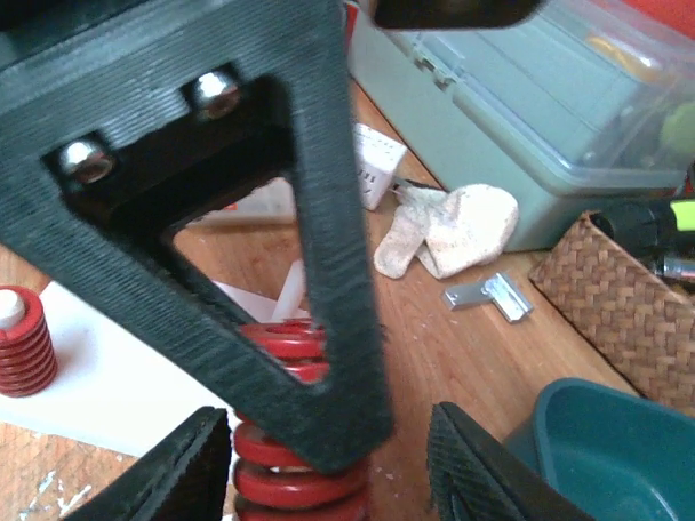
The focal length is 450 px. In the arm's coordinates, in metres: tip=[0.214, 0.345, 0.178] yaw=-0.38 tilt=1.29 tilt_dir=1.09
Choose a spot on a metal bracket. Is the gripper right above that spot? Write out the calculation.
Metal bracket: pixel (489, 295)
Going straight down, the gripper lands at: (329, 425)
Error right in the image: about 0.204 m
Error up in the image: about 0.233 m
Image right, in the arm's axes = (cos(yaw), sin(yaw)) = (cos(-0.38), sin(-0.38)) = (0.929, -0.371)
Image up, in the arm's axes = (-sin(yaw), cos(yaw)) = (0.371, 0.929)
Move = error right * image right + error up * image up = 0.204 * (0.929, -0.371) + 0.233 * (0.371, 0.929) = (0.276, 0.141) m
New position = tip + move = (0.214, 0.345) + (0.276, 0.141) = (0.490, 0.486) m
Length of the move = sqrt(0.276^2 + 0.141^2) = 0.310 m
Lined up (within 0.02 m)? 0.310 >= 0.02, so no
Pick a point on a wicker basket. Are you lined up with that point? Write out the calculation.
Wicker basket: pixel (638, 310)
Going straight down, the gripper lands at: (329, 425)
Error right in the image: about 0.304 m
Error up in the image: about 0.200 m
Image right, in the arm's axes = (cos(yaw), sin(yaw)) = (cos(-0.38), sin(-0.38)) = (0.929, -0.371)
Image up, in the arm's axes = (-sin(yaw), cos(yaw)) = (0.371, 0.929)
Move = error right * image right + error up * image up = 0.304 * (0.929, -0.371) + 0.200 * (0.371, 0.929) = (0.357, 0.073) m
New position = tip + move = (0.214, 0.345) + (0.357, 0.073) = (0.571, 0.418) m
Length of the move = sqrt(0.357^2 + 0.073^2) = 0.364 m
Lined up (within 0.02 m)? 0.364 >= 0.02, so no
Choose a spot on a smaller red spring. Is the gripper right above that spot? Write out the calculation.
Smaller red spring: pixel (9, 344)
Going straight down, the gripper lands at: (329, 425)
Error right in the image: about -0.111 m
Error up in the image: about 0.067 m
Image right, in the arm's axes = (cos(yaw), sin(yaw)) = (cos(-0.38), sin(-0.38)) = (0.929, -0.371)
Image up, in the arm's axes = (-sin(yaw), cos(yaw)) = (0.371, 0.929)
Move = error right * image right + error up * image up = -0.111 * (0.929, -0.371) + 0.067 * (0.371, 0.929) = (-0.078, 0.103) m
New position = tip + move = (0.214, 0.345) + (-0.078, 0.103) = (0.136, 0.448) m
Length of the move = sqrt((-0.078)^2 + 0.103^2) = 0.129 m
Lined up (within 0.02 m)? 0.129 >= 0.02, so no
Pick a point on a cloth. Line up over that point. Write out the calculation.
Cloth: pixel (449, 229)
Going straight down, the gripper lands at: (329, 425)
Error right in the image: about 0.157 m
Error up in the image: about 0.279 m
Image right, in the arm's axes = (cos(yaw), sin(yaw)) = (cos(-0.38), sin(-0.38)) = (0.929, -0.371)
Image up, in the arm's axes = (-sin(yaw), cos(yaw)) = (0.371, 0.929)
Move = error right * image right + error up * image up = 0.157 * (0.929, -0.371) + 0.279 * (0.371, 0.929) = (0.249, 0.201) m
New position = tip + move = (0.214, 0.345) + (0.249, 0.201) = (0.463, 0.546) m
Length of the move = sqrt(0.249^2 + 0.201^2) = 0.320 m
Lined up before the move (within 0.02 m)? 0.320 >= 0.02, so no
